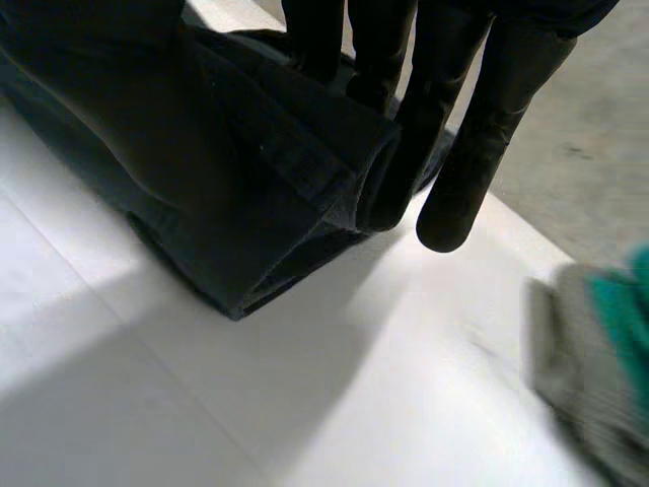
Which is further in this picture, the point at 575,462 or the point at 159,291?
the point at 575,462

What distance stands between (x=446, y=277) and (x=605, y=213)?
378mm

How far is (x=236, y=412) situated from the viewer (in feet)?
0.430

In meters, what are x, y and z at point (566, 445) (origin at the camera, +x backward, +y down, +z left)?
(-0.214, 0.112, -0.133)

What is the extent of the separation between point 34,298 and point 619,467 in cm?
26.6

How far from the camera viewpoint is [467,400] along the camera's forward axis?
0.199 metres

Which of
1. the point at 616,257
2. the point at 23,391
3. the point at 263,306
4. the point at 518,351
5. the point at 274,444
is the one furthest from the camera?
the point at 616,257

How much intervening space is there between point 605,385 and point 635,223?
0.423 m

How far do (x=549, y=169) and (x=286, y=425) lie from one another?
537 mm

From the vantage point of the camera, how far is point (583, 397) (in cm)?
20.7

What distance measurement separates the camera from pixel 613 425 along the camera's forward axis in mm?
188

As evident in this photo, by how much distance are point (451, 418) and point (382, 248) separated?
0.369 ft

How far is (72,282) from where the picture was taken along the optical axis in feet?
0.436

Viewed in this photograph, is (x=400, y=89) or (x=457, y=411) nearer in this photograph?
(x=457, y=411)

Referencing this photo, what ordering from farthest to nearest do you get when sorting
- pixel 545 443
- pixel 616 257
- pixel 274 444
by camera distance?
pixel 616 257
pixel 545 443
pixel 274 444

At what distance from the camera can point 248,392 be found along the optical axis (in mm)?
139

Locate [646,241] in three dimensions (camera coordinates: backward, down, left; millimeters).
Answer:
(-511, 2, -420)

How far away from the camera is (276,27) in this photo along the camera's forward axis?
1.957ft

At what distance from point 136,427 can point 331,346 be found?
85 mm

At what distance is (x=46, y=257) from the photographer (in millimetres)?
134

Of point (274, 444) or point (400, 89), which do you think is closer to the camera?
point (274, 444)

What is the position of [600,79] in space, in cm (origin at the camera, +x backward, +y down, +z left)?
(-48.3, -19.6, -34.1)

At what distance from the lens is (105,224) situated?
0.517ft
